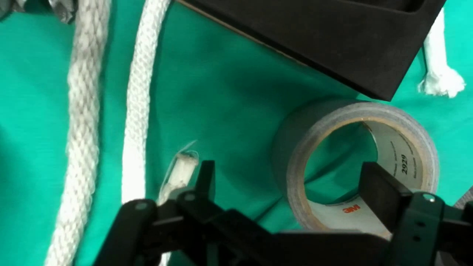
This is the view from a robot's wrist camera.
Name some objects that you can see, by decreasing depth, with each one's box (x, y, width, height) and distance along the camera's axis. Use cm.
1. white braided rope: [418, 8, 47, 90], 19.0 cm
2. white braided rope: [156, 141, 43, 125], 18.8 cm
3. white braided rope: [122, 0, 48, 203], 17.2 cm
4. gray duct tape roll: [272, 100, 167, 137], 17.2 cm
5. white braided rope: [45, 0, 65, 266], 16.4 cm
6. black plastic box: [179, 0, 267, 101], 15.3 cm

